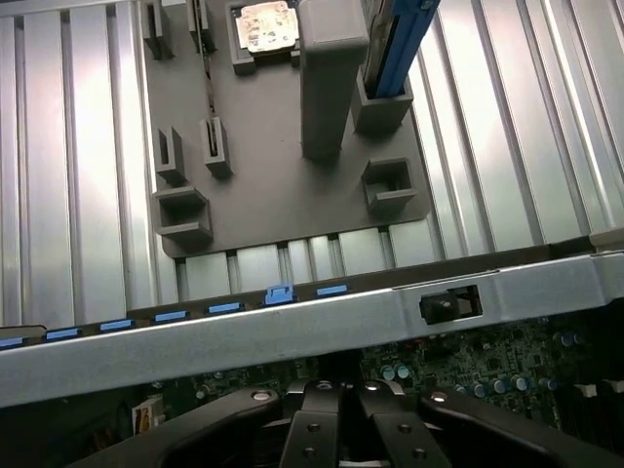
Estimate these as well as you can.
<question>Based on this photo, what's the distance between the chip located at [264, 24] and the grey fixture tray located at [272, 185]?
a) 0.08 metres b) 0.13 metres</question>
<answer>b)</answer>
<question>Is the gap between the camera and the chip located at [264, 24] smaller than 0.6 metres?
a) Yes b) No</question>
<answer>a)</answer>
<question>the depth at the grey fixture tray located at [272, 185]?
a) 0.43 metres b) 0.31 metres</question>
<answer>b)</answer>
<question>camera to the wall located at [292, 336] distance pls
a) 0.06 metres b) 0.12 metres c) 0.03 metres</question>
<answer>b)</answer>
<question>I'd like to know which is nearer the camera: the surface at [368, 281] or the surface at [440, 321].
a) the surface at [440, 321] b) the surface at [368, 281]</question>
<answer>a)</answer>
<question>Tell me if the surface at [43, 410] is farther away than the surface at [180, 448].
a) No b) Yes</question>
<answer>b)</answer>
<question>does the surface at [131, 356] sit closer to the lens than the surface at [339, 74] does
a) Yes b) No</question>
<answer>a)</answer>
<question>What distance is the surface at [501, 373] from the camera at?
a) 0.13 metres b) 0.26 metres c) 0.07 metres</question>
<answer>b)</answer>
